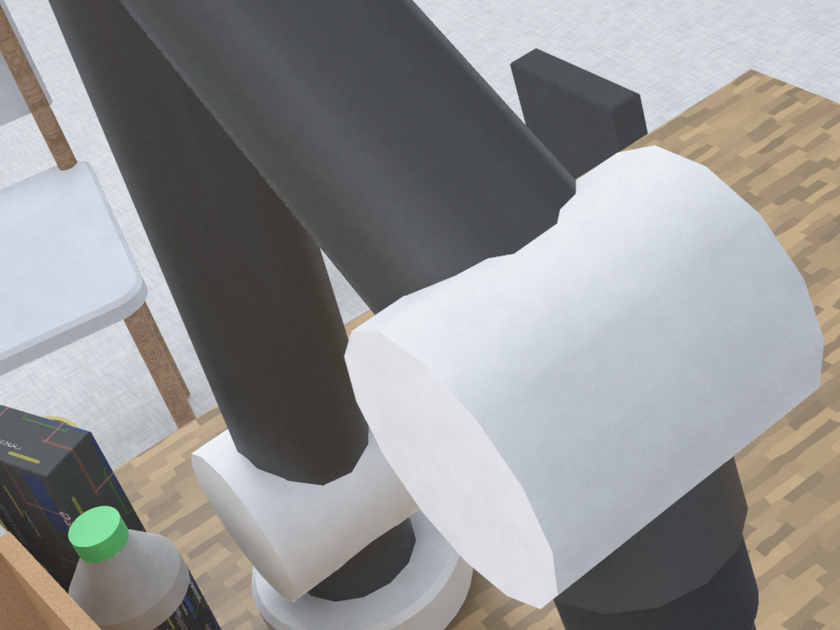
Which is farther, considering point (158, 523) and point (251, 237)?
point (158, 523)

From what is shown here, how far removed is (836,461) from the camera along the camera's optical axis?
891 millimetres

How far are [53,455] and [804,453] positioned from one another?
45.0 cm

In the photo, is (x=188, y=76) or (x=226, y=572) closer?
(x=188, y=76)

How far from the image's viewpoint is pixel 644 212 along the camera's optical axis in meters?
0.436

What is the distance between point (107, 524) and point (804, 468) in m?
0.416

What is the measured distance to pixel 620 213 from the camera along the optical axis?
0.439 meters

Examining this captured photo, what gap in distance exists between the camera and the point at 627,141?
2.235 metres

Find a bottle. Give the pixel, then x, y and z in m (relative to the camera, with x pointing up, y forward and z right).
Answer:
[133,577], at (-0.145, 0.808, -0.158)

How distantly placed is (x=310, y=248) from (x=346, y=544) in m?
0.190

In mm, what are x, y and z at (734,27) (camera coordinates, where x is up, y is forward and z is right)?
(555, 2833, 608)

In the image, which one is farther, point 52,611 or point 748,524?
point 748,524

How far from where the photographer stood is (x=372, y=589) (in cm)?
86.0

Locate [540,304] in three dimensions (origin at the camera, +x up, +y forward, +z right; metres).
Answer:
(0.003, 0.419, 0.034)

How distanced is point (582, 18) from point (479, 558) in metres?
2.664

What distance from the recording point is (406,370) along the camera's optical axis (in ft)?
1.393

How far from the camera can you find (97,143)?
3170 mm

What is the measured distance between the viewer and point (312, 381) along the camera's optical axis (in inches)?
29.58
